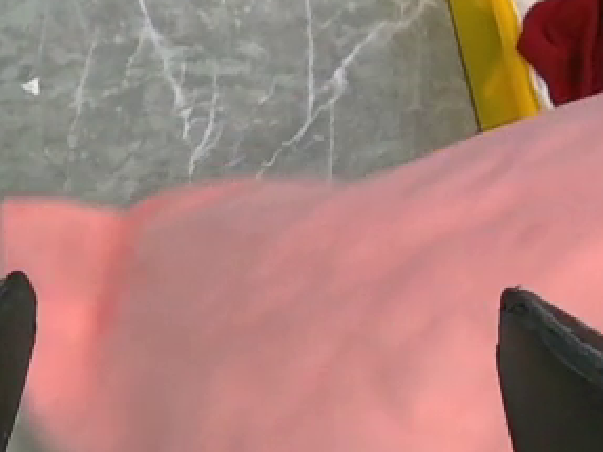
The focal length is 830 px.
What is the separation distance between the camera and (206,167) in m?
0.507

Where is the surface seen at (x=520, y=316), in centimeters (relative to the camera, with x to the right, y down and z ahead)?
(3.6, 1.5, 13.6)

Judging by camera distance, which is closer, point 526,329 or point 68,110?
point 526,329

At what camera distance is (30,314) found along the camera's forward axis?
0.494 feet

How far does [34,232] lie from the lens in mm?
422

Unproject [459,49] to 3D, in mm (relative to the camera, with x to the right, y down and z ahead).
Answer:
(134, -151, 698)

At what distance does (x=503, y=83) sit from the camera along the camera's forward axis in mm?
659

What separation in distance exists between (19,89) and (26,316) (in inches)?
12.73

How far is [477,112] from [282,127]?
21.3 centimetres

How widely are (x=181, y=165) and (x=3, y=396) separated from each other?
1.205 ft

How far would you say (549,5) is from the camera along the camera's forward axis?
2.179 ft

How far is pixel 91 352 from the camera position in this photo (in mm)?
402

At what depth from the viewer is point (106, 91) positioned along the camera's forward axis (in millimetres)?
474

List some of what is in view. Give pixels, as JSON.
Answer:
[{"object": "pink shirt", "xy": [465, 347]}]

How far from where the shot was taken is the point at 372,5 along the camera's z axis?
63.9 cm

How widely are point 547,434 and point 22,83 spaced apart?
387 mm
